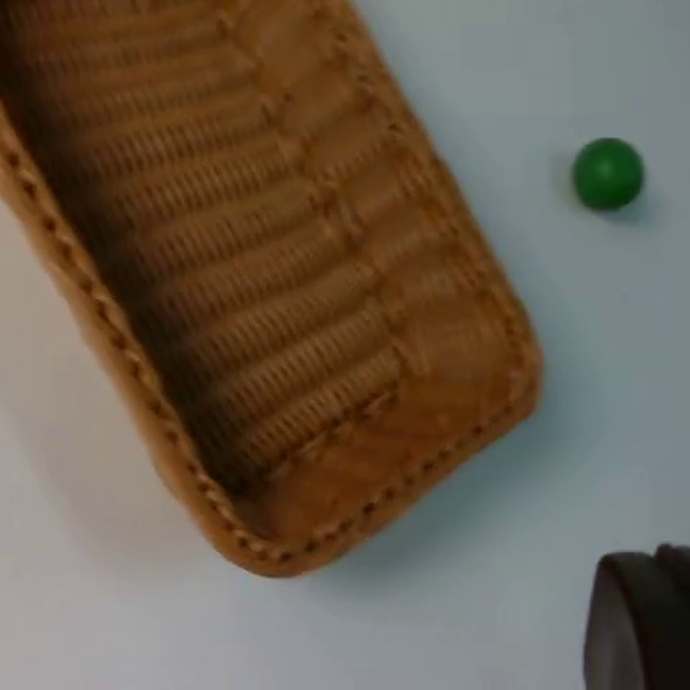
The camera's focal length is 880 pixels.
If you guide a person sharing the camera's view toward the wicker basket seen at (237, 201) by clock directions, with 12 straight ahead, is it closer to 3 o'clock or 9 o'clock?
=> 9 o'clock
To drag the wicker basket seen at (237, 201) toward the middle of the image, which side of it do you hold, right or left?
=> Right
